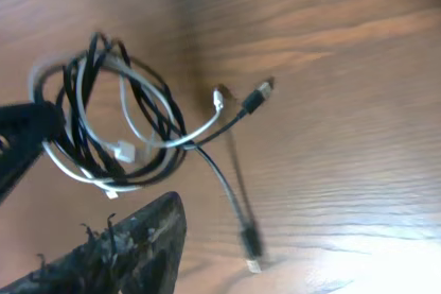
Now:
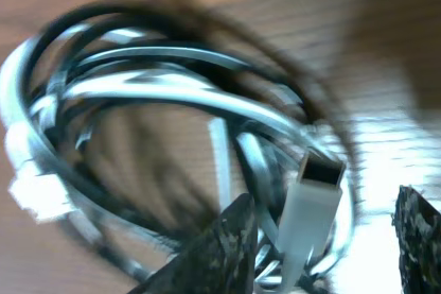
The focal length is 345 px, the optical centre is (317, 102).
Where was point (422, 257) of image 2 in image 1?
on the gripper
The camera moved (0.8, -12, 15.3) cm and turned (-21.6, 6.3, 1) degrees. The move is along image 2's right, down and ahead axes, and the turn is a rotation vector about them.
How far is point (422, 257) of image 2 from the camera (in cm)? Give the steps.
Match in image 1: it moves with the camera, so can't triangulate
Depth ≈ 7.6 cm
